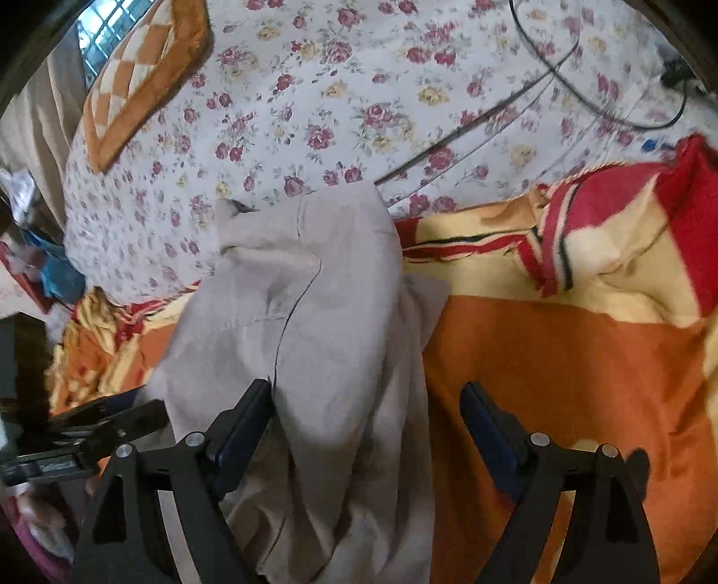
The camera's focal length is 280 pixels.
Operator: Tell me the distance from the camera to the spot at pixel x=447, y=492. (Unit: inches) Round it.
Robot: approx. 4 inches
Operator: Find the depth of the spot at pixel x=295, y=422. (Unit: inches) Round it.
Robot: approx. 4 inches
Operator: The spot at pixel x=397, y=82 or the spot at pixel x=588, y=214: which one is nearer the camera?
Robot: the spot at pixel x=588, y=214
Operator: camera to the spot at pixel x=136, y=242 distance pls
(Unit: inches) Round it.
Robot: approx. 15 inches
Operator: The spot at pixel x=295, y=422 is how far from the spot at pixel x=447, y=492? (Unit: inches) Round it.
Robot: approx. 3 inches
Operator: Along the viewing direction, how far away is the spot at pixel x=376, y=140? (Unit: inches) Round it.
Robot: approx. 9 inches
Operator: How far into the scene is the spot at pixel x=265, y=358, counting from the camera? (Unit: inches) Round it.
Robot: approx. 5 inches
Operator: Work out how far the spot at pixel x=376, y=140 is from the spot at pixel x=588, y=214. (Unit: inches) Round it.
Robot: approx. 8 inches
